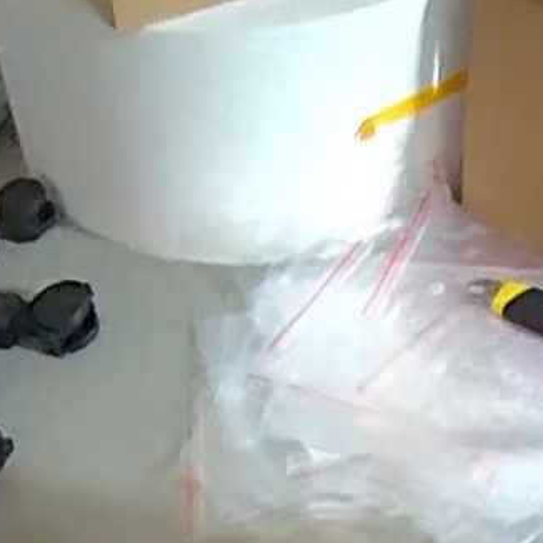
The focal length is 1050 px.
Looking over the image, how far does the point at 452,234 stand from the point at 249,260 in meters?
0.154

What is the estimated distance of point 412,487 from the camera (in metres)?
0.624

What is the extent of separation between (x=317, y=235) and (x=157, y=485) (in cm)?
23.2

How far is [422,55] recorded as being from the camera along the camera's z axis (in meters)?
0.715

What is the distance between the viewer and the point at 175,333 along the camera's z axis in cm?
74.5

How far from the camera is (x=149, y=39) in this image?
2.205 feet

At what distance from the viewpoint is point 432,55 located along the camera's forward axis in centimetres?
72.1

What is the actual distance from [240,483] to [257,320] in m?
0.153

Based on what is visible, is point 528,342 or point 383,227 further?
point 383,227

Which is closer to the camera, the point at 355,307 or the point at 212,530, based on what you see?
the point at 212,530

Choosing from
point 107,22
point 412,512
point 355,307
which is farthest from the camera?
point 355,307

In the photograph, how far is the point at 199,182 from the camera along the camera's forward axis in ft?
2.484

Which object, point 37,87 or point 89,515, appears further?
point 37,87

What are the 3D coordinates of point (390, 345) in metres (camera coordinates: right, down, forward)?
(0.081, 0.050, 0.723)

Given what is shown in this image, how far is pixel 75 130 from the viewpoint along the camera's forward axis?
75.3 cm

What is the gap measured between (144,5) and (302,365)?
0.261 m

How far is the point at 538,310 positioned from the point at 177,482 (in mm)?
267

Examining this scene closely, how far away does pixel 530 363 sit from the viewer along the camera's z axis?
0.684m

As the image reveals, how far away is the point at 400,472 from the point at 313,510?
0.183 ft

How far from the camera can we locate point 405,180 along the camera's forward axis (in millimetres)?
778

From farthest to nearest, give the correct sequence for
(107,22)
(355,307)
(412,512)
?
(355,307) → (107,22) → (412,512)

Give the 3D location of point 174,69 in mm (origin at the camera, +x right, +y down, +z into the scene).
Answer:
(-64, -133, 688)

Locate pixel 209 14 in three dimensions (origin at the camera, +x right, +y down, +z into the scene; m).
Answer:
(-0.039, -0.162, 0.657)
